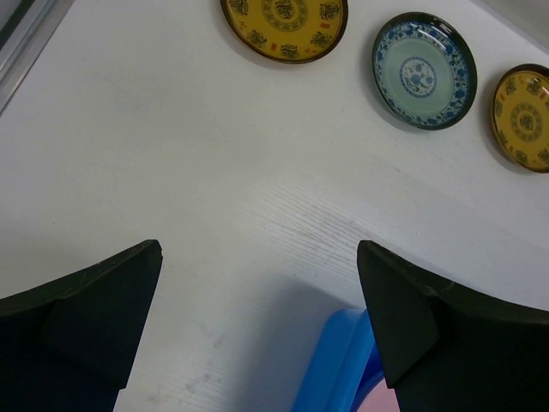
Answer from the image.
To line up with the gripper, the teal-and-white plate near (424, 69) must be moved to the left in this image.
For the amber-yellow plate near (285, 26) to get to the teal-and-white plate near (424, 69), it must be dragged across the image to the right.
